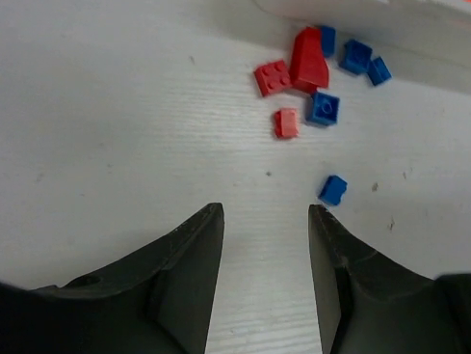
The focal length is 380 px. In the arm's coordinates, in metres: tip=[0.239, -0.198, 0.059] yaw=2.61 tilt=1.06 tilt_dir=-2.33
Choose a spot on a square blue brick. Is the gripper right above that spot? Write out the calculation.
Square blue brick: at (328, 33)
Spot straight below the gripper: (236, 214)
Gap right in the image ≈ 0.052 m
Gap up in the image ≈ 0.105 m
Image right, in the arm's axes = (cos(yaw), sin(yaw)) = (cos(2.61), sin(2.61)) = (-0.862, 0.507)
Image up, in the arm's axes = (-sin(yaw), cos(yaw)) = (-0.507, -0.862)
Move = gap right × image right + gap up × image up = 0.052 × (-0.862, 0.507) + 0.105 × (-0.507, -0.862) = (-0.098, -0.064) m
Goal = tip + move = (0.239, -0.198) + (-0.098, -0.064) = (0.141, -0.262) m
Distance to move = √((-0.098)² + (-0.064)²) = 0.117 m
Lined up (within 0.02 m)? 0.117 ≥ 0.02, so no
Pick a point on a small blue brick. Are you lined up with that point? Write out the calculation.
Small blue brick: at (380, 74)
Spot straight below the gripper: (236, 214)
Gap right in the image ≈ 0.087 m
Gap up in the image ≈ 0.085 m
Image right, in the arm's axes = (cos(yaw), sin(yaw)) = (cos(2.61), sin(2.61)) = (-0.862, 0.507)
Image up, in the arm's axes = (-sin(yaw), cos(yaw)) = (-0.507, -0.862)
Move = gap right × image right + gap up × image up = 0.087 × (-0.862, 0.507) + 0.085 × (-0.507, -0.862) = (-0.118, -0.029) m
Goal = tip + move = (0.239, -0.198) + (-0.118, -0.029) = (0.121, -0.227) m
Distance to move = √((-0.118)² + (-0.029)²) = 0.122 m
Lined up (within 0.02 m)? 0.122 ≥ 0.02, so no
